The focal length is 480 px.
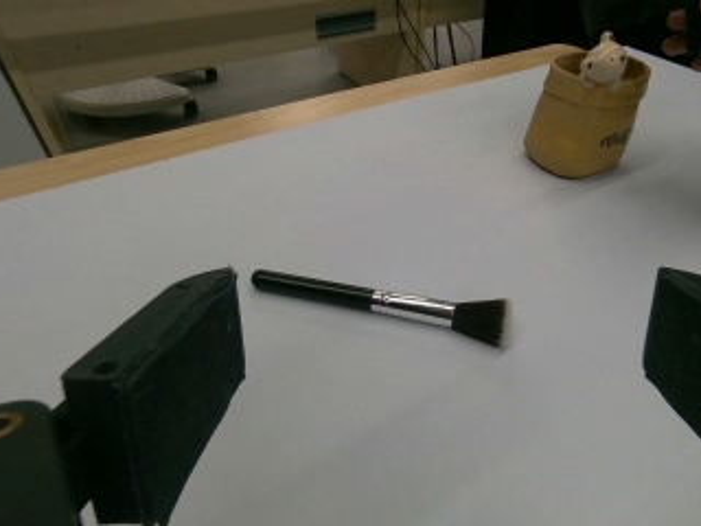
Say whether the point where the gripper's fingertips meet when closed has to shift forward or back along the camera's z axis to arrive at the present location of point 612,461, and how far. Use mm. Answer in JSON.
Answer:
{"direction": "forward", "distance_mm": 86}

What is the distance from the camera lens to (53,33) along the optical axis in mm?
1196

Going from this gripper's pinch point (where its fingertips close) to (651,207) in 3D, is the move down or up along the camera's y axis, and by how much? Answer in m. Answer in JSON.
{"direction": "up", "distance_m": 0.049}

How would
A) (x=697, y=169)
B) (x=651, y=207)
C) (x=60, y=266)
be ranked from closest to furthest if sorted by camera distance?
(x=60, y=266) → (x=651, y=207) → (x=697, y=169)

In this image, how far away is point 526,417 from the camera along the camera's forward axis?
21.6cm

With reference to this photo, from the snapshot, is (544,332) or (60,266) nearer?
(544,332)

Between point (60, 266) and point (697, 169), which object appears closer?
point (60, 266)

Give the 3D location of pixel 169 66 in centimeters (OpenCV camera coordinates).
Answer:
(-49.6, -54.3, 136.1)

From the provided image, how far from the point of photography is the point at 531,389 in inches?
8.95

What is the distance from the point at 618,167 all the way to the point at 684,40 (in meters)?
0.10

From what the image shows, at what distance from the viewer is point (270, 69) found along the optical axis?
2215 mm

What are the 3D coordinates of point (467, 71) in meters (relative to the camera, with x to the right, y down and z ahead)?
(0.152, -0.248, 0.601)

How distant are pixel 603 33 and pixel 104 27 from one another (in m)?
1.28

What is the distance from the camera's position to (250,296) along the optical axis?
284mm

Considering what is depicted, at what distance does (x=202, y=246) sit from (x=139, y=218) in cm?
6.1

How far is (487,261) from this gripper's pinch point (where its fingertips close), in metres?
0.20

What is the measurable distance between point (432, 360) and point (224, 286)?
17.3 cm

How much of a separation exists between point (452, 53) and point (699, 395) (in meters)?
1.99

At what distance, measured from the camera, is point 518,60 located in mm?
628

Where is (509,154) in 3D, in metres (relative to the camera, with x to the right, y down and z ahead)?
(0.138, -0.094, 0.400)

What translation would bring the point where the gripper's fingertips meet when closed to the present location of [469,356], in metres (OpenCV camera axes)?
(0.042, 0.041, 0.132)

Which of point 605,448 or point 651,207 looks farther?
point 651,207

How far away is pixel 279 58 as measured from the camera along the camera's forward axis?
232.9 centimetres

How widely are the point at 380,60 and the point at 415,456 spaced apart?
6.049 ft

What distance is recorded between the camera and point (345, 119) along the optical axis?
45.8cm

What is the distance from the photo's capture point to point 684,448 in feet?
0.65

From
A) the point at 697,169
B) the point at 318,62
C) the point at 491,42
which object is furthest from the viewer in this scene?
the point at 318,62
